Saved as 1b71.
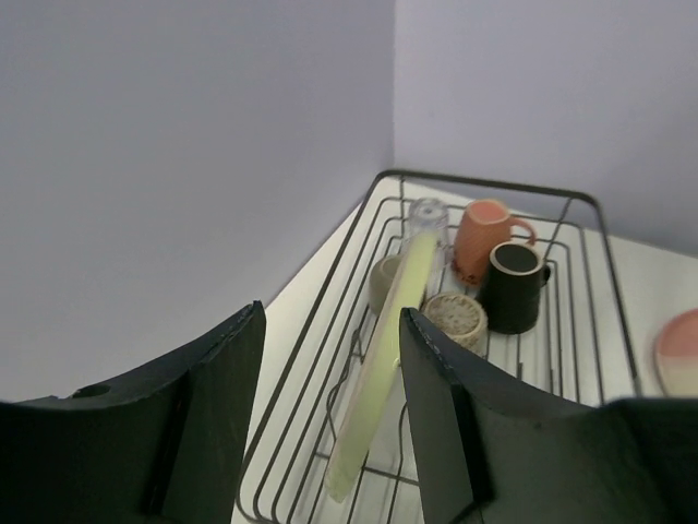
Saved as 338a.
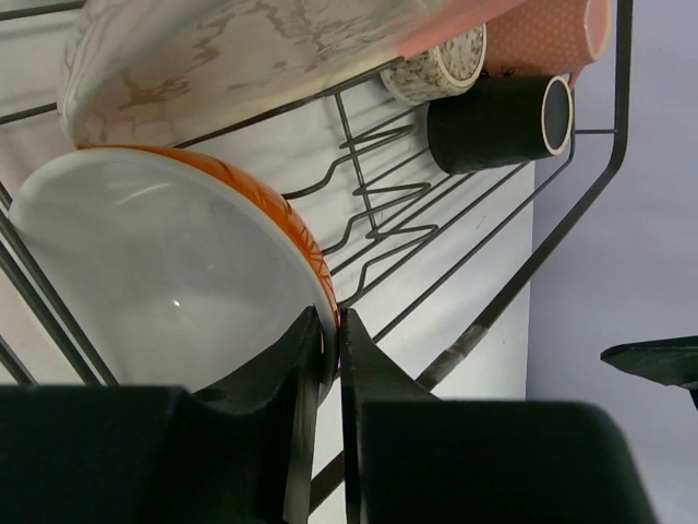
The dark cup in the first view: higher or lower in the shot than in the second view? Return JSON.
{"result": "lower"}
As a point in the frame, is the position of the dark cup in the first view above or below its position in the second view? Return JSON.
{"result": "below"}
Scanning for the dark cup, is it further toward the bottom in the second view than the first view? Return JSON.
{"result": "no"}
